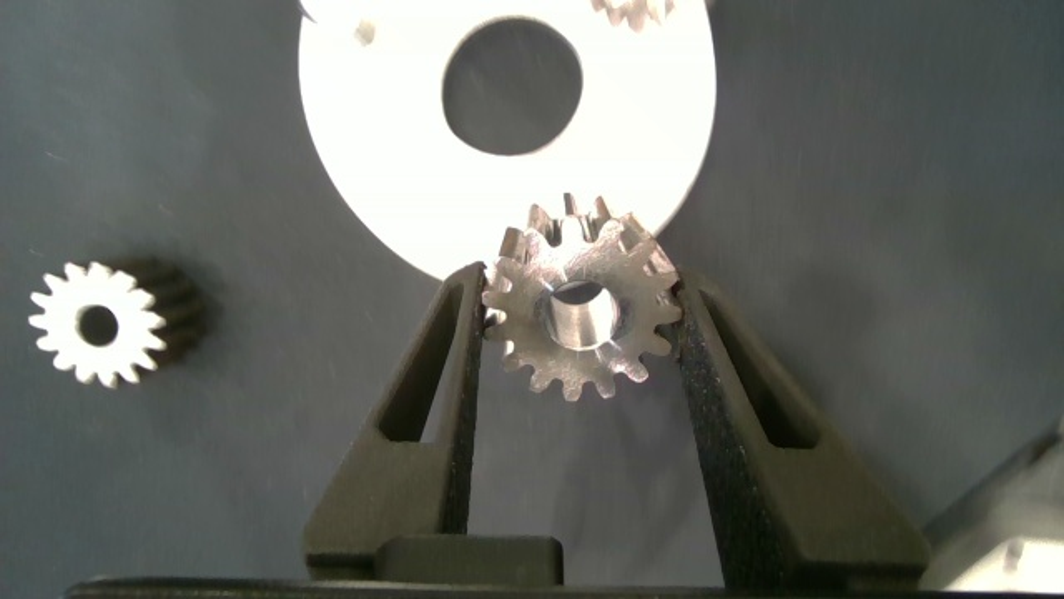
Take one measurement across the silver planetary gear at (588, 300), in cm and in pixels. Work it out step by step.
Physical span ~ 3.9 cm
Endpoints: (490, 274), (671, 322)
Span in pixels = sqrt((671 - 490)**2 + (322 - 274)**2) = 187 px
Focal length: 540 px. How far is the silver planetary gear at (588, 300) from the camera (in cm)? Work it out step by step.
Distance = focal length * physical span / span in pixels = 540 * 3.9 / 187 = 11.3 cm
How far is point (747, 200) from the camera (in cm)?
19.7
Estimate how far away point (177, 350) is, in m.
0.19
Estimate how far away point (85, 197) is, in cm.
19.0
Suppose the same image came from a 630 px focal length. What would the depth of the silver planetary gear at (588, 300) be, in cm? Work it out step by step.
Distance = focal length * physical span / span in pixels = 630 * 3.9 / 187 = 13.1 cm
